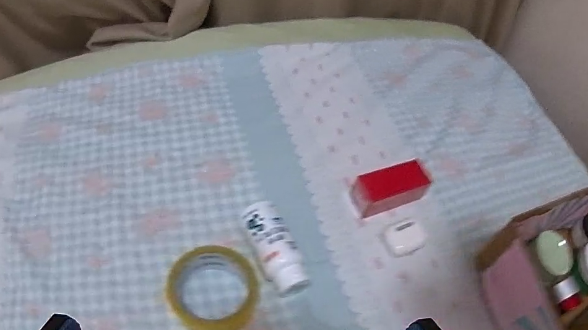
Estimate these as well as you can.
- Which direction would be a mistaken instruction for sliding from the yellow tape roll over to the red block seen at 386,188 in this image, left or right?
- Left
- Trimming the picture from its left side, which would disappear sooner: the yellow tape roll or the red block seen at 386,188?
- The yellow tape roll
